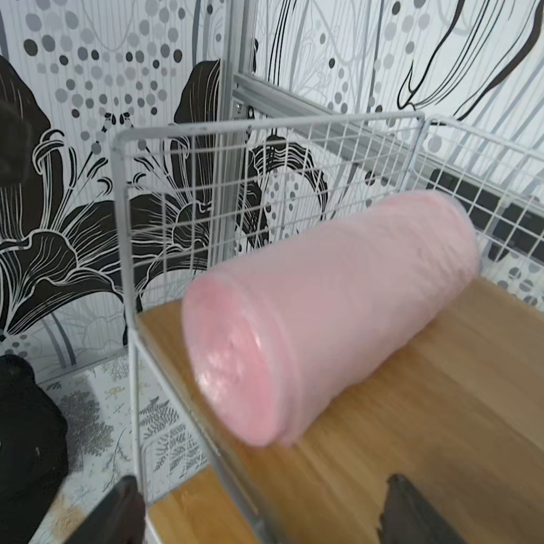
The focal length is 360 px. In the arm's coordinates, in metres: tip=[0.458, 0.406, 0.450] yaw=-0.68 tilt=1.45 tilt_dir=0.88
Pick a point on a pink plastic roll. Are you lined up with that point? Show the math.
Pink plastic roll: at (298, 315)
Going straight down, the gripper lands at: (259, 515)
Error right in the picture ≈ 0.003 m
Error up in the picture ≈ 0.028 m
Picture right, in the arm's axes = (cos(yaw), sin(yaw)) = (cos(-0.68), sin(-0.68)) = (0.778, -0.629)
Picture up, in the arm's axes = (-sin(yaw), cos(yaw)) = (0.629, 0.778)
Move = error right × picture right + error up × picture up = 0.003 × (0.778, -0.629) + 0.028 × (0.629, 0.778) = (0.020, 0.020) m
New position = tip + move = (0.458, 0.406) + (0.020, 0.020) = (0.478, 0.426) m
Distance to move = √(0.020² + 0.020²) = 0.028 m
Lined up (within 0.02 m)? 0.028 ≥ 0.02, so no
